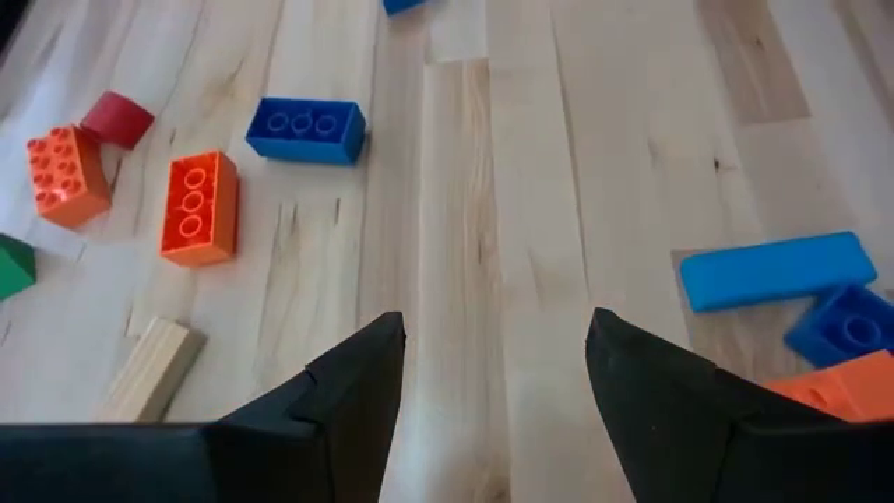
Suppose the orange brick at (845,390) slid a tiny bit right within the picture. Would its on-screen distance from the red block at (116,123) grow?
yes
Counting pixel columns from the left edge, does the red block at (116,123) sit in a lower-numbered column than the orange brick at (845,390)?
yes
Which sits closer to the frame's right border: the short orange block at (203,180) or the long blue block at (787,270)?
the long blue block
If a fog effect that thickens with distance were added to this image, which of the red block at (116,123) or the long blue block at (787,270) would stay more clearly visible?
the long blue block
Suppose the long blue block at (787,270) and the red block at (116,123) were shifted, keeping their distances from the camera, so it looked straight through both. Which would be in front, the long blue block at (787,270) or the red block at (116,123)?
the long blue block
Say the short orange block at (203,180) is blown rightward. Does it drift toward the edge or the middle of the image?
the middle
